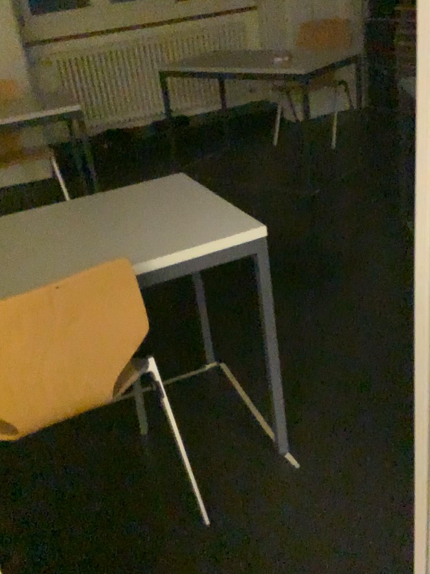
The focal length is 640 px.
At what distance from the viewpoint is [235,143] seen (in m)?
4.86

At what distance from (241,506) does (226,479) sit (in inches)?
4.6

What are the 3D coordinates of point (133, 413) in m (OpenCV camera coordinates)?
(-0.28, 0.43, 2.19)

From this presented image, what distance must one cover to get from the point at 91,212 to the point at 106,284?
54 cm

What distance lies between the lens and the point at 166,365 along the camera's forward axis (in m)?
2.39

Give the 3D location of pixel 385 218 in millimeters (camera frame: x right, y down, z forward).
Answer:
(889, -358, 3307)

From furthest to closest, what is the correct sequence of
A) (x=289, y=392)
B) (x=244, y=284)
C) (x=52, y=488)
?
(x=244, y=284) > (x=289, y=392) > (x=52, y=488)

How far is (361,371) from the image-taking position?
221cm

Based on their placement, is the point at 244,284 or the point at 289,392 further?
the point at 244,284

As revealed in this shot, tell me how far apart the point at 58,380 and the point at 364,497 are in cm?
88

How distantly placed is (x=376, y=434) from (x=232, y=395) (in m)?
0.52

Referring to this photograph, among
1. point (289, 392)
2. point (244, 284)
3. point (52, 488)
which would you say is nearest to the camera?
point (52, 488)

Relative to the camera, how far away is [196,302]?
245cm

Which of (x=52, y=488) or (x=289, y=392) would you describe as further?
(x=289, y=392)

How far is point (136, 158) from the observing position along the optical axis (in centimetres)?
483

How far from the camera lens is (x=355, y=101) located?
4.63 meters

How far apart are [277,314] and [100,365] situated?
128 cm

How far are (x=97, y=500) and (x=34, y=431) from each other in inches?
13.0

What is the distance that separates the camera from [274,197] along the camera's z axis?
394 cm

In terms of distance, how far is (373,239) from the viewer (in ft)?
10.2

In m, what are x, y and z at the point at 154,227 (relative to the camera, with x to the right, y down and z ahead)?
(-0.16, -0.15, 1.66)

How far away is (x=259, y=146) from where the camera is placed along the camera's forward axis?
15.9 feet
